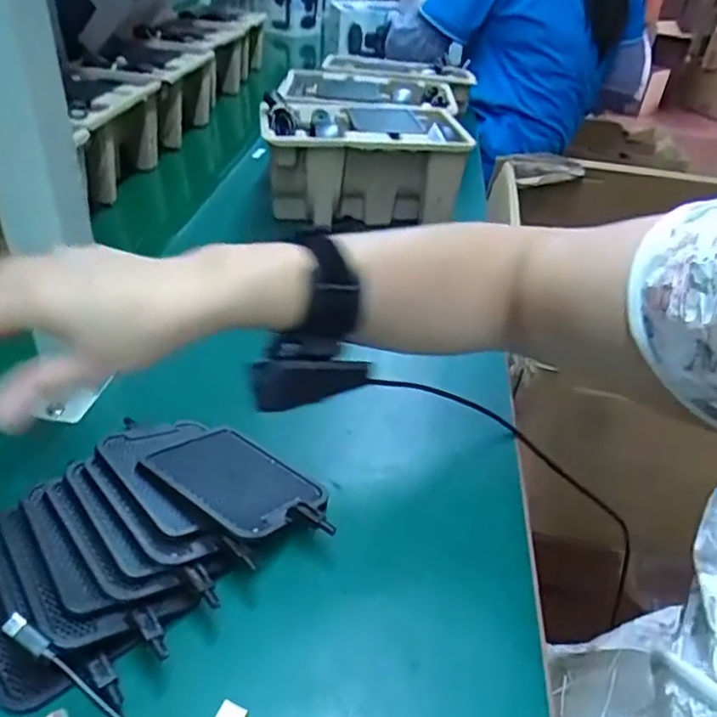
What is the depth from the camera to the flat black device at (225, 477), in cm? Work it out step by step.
Edges: (188, 441), (332, 535)
Actual span across the line of sight: about 10.5 cm
Span in pixels = sqrt((332 - 188)^2 + (535 - 441)^2) = 172 px
Focal length: about 620 px
Distance = focal length * actual span / span in pixels = 620 * 10.5 / 172 = 37.8 cm
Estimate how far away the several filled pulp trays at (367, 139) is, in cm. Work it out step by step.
Edges: (266, 144), (476, 144)
Actual span across the line of sight: about 27.7 cm
Span in pixels = 476 - 266 = 210 px
Distance = focal length * actual span / span in pixels = 620 * 27.7 / 210 = 81.8 cm
